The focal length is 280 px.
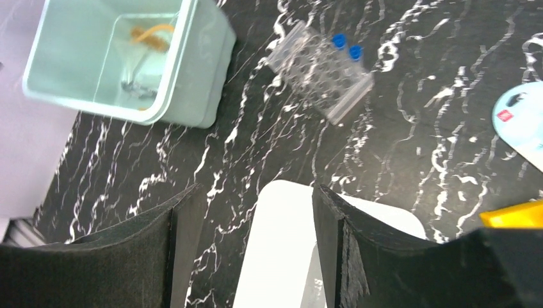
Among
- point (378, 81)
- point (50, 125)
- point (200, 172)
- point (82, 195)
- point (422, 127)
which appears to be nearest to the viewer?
point (422, 127)

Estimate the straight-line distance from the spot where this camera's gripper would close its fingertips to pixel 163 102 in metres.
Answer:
0.22

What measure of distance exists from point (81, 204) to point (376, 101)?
1.894 feet

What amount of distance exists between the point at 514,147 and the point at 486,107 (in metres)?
0.05

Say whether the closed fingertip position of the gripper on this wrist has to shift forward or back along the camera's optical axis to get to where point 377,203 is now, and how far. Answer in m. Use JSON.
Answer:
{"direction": "forward", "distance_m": 0.194}

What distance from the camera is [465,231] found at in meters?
0.31

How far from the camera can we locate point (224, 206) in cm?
43.2

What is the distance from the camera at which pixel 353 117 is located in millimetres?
379

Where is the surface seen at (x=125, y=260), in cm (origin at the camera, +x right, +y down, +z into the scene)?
(-3.6, 2.5, 6.7)

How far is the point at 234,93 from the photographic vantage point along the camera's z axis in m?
0.45

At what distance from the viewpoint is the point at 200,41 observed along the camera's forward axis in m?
0.36

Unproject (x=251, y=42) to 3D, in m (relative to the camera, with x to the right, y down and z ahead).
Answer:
(-0.033, -0.187, 0.455)

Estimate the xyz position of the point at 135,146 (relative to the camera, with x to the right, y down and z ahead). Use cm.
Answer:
(-25.6, -1.9, 51.7)

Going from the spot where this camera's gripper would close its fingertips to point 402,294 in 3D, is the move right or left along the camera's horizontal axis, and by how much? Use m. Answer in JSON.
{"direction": "right", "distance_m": 0.035}

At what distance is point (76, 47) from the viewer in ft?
1.55

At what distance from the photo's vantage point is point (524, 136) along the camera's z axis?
0.30 meters

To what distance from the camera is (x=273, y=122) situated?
421 mm

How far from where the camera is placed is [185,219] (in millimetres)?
114

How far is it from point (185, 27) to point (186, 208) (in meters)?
0.28

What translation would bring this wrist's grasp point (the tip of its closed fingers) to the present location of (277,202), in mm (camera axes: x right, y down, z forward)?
(16, 46, 239)

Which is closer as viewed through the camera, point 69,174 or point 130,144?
point 130,144

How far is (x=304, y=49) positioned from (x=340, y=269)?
35.4cm

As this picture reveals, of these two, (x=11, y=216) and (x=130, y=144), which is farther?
(x=11, y=216)

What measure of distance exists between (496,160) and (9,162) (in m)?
0.84

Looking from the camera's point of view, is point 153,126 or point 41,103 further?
point 41,103

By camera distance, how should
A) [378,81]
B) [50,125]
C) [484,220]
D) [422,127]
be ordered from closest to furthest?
[484,220], [422,127], [378,81], [50,125]

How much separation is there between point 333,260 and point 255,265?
310 millimetres
